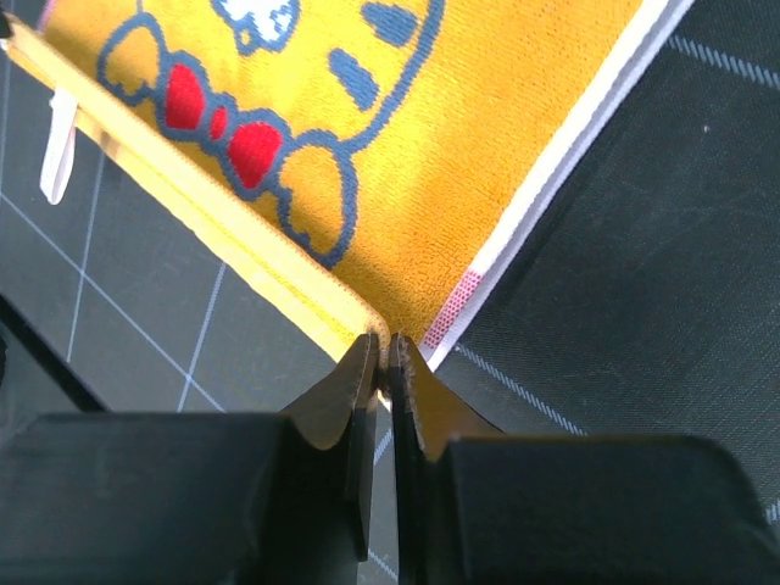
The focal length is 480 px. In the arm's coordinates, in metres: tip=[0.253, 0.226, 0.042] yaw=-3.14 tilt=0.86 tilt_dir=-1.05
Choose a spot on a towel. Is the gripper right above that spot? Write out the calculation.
Towel: at (405, 134)
Going straight down, the gripper lands at: (387, 347)
Error right in the image: about -0.005 m, ignoring height (the point only appears right of the landing spot because of the viewpoint)
Error up in the image: about 0.068 m
Image right, in the arm's axes = (cos(yaw), sin(yaw)) = (cos(-3.14), sin(-3.14)) = (-1.000, -0.002)
Image up, in the arm's axes = (-sin(yaw), cos(yaw)) = (0.002, -1.000)
Move = error right * image right + error up * image up = -0.005 * (-1.000, -0.002) + 0.068 * (0.002, -1.000) = (0.005, -0.068) m
Goal = tip + move = (0.253, 0.226) + (0.005, -0.068) = (0.258, 0.158) m
Distance to move = sqrt(0.005^2 + (-0.068)^2) = 0.068 m
Lined up (within 0.02 m)? 0.068 >= 0.02, so no
